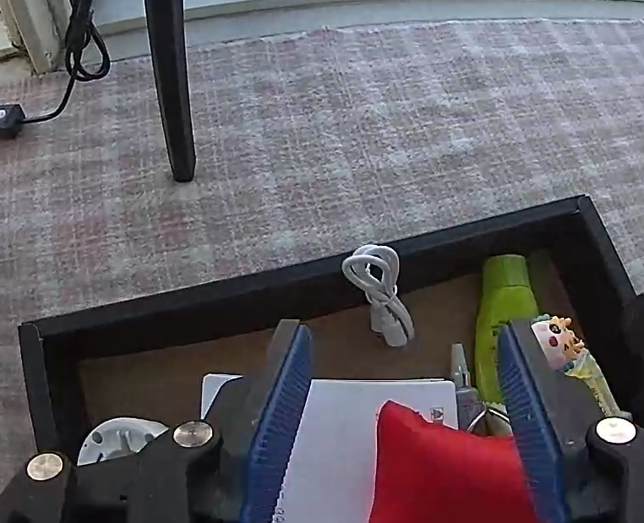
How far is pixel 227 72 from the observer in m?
0.347

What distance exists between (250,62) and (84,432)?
26.5cm

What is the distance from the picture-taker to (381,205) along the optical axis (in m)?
0.323

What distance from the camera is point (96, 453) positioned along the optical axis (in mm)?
215

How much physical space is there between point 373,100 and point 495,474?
0.258m

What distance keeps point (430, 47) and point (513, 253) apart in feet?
0.595

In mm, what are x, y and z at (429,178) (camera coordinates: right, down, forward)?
(70, -54, 333)

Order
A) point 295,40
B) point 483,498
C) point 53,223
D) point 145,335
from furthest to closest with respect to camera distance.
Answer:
point 295,40, point 53,223, point 145,335, point 483,498

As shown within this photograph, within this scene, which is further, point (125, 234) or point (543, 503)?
point (125, 234)

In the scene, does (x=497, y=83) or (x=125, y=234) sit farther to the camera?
(x=497, y=83)

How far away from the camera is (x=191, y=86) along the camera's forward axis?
13.40 inches

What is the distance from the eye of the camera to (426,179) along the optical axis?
1.090ft

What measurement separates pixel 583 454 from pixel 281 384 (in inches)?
2.21

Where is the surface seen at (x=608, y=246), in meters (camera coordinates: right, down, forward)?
(0.167, -0.005, 0.274)

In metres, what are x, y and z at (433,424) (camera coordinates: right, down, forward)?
(0.043, 0.068, 0.205)

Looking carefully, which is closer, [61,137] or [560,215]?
[560,215]

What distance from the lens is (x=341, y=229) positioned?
31.5 cm

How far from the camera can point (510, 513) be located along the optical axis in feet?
0.606

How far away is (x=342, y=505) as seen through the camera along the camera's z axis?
221 millimetres

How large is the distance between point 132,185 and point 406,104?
0.195 m

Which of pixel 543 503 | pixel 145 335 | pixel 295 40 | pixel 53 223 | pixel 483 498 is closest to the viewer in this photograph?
pixel 543 503

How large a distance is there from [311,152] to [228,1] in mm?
140

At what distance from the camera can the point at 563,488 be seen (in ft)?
0.225
